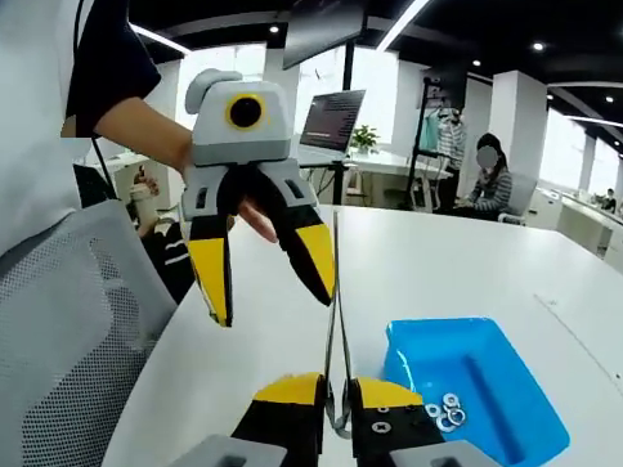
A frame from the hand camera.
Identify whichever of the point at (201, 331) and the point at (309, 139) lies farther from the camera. I think the point at (309, 139).
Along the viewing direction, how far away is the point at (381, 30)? About 314.3 centimeters from the camera.
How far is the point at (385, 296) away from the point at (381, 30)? They're about 430.1 centimeters apart.
